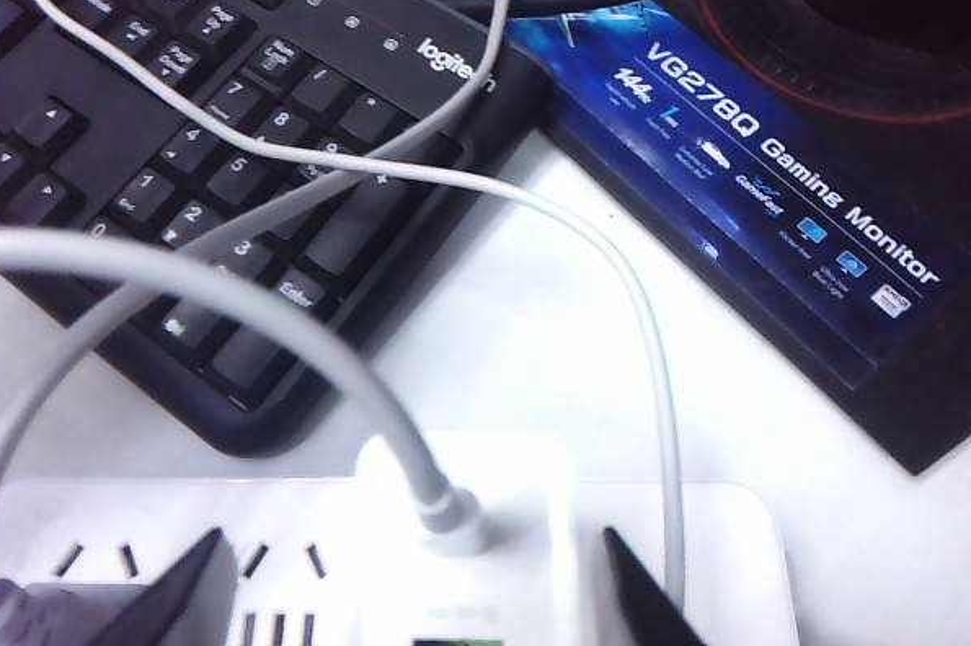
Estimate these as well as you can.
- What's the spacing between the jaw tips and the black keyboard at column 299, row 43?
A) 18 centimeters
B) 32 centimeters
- A) 18 centimeters
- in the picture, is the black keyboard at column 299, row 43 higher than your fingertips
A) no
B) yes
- B) yes
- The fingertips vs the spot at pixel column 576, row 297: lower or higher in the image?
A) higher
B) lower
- B) lower
